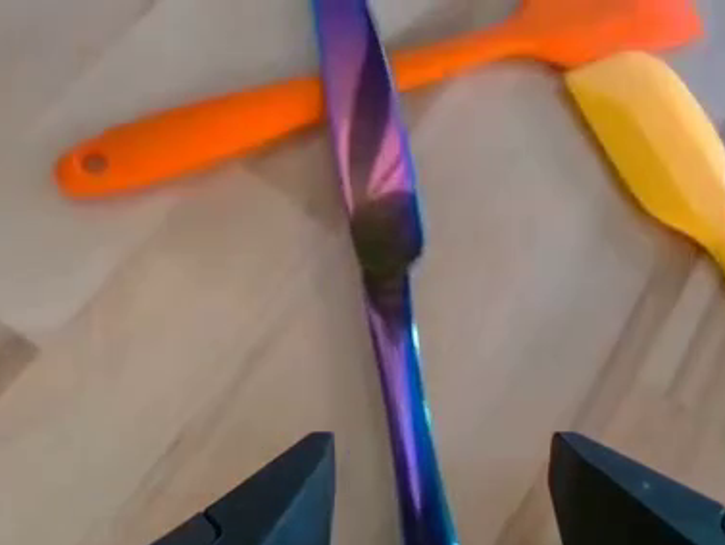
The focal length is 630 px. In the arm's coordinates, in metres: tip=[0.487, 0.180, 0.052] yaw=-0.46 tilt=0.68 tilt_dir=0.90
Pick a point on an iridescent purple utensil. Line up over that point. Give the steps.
Iridescent purple utensil: pixel (379, 212)
Spot straight below the gripper: (406, 477)
Gap right in the image ≈ -0.007 m
Gap up in the image ≈ 0.068 m
Image right, in the arm's axes = (cos(yaw), sin(yaw)) = (cos(-0.46), sin(-0.46)) = (0.896, -0.444)
Image up, in the arm's axes = (-sin(yaw), cos(yaw)) = (0.444, 0.896)
Move = gap right · image right + gap up · image up = -0.007 · (0.896, -0.444) + 0.068 · (0.444, 0.896) = (0.024, 0.064) m
Target = tip + move = (0.487, 0.180) + (0.024, 0.064) = (0.511, 0.244) m
Distance to move = √(0.024² + 0.064²) = 0.068 m
Already lined up (within 0.02 m)? 0.068 ≥ 0.02, so no
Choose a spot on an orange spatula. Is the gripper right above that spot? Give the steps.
Orange spatula: pixel (270, 114)
Spot straight below the gripper: (406, 477)
Gap right in the image ≈ -0.038 m
Gap up in the image ≈ 0.096 m
Image right, in the arm's axes = (cos(yaw), sin(yaw)) = (cos(-0.46), sin(-0.46)) = (0.896, -0.444)
Image up, in the arm's axes = (-sin(yaw), cos(yaw)) = (0.444, 0.896)
Move = gap right · image right + gap up · image up = -0.038 · (0.896, -0.444) + 0.096 · (0.444, 0.896) = (0.009, 0.103) m
Target = tip + move = (0.487, 0.180) + (0.009, 0.103) = (0.496, 0.283) m
Distance to move = √(0.009² + 0.103²) = 0.103 m
Lined up (within 0.02 m)? 0.103 ≥ 0.02, so no
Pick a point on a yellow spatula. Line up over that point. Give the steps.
Yellow spatula: pixel (689, 156)
Spot straight below the gripper: (406, 477)
Gap right in the image ≈ 0.088 m
Gap up in the image ≈ 0.097 m
Image right, in the arm's axes = (cos(yaw), sin(yaw)) = (cos(-0.46), sin(-0.46)) = (0.896, -0.444)
Image up, in the arm's axes = (-sin(yaw), cos(yaw)) = (0.444, 0.896)
Move = gap right · image right + gap up · image up = 0.088 · (0.896, -0.444) + 0.097 · (0.444, 0.896) = (0.122, 0.048) m
Target = tip + move = (0.487, 0.180) + (0.122, 0.048) = (0.609, 0.228) m
Distance to move = √(0.122² + 0.048²) = 0.131 m
Already lined up (within 0.02 m)? 0.131 ≥ 0.02, so no
